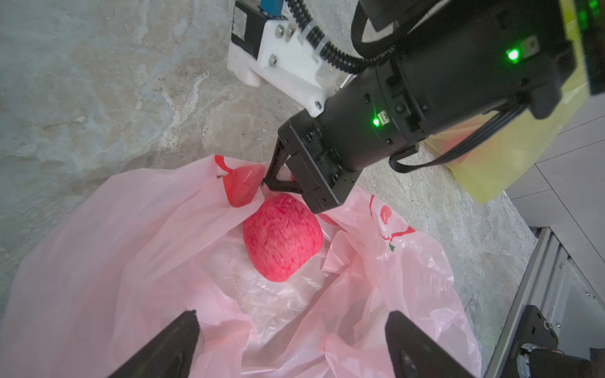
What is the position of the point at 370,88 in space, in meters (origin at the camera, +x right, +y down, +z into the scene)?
(0.048, -0.065, 0.134)

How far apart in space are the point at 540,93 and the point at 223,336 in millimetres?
271

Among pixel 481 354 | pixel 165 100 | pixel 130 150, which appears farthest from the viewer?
pixel 481 354

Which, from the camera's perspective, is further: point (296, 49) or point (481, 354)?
point (481, 354)

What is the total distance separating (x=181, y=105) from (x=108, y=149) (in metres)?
0.08

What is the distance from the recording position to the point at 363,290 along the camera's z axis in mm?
247

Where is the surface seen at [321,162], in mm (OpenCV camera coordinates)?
(19, -23, 151)

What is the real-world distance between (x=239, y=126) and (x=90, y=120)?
14.5 centimetres

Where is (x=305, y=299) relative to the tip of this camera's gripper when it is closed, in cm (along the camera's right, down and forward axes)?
(1.2, 5.7, 14.1)

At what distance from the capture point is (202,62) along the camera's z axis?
0.888ft

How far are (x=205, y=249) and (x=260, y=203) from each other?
0.07 m

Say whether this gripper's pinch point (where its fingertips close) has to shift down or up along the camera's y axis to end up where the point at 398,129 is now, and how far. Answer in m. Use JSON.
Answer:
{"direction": "up", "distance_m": 0.090}

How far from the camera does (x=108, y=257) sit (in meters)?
0.19

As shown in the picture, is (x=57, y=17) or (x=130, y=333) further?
(x=57, y=17)

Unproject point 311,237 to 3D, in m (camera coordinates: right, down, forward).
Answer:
(0.017, 0.037, 0.209)

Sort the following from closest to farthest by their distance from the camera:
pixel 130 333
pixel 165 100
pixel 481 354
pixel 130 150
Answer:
1. pixel 130 333
2. pixel 130 150
3. pixel 165 100
4. pixel 481 354

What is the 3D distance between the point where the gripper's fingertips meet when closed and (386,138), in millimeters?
113

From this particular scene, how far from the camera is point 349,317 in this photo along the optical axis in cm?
23.9

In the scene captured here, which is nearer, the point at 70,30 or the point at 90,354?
the point at 90,354

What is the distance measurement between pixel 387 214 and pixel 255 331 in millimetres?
179

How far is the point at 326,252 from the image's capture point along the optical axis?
258mm

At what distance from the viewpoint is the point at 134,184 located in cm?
20.8

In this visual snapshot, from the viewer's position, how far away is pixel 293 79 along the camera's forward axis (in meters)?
0.16

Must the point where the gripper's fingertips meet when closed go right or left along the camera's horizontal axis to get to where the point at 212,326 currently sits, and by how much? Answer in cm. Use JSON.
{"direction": "left", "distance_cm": 7.7}

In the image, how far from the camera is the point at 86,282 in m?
0.18

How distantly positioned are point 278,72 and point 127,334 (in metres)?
0.23

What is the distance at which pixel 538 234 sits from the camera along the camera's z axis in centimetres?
47.2
